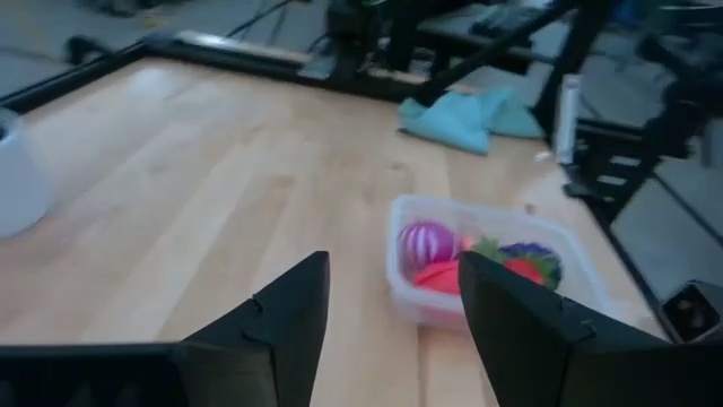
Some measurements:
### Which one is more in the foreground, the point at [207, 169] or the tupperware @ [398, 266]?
tupperware @ [398, 266]

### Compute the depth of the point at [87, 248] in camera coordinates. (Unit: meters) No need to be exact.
0.30

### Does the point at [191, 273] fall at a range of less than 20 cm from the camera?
no

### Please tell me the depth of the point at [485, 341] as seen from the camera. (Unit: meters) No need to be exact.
0.09

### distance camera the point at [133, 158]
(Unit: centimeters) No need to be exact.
41

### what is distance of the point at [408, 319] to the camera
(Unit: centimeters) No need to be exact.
29

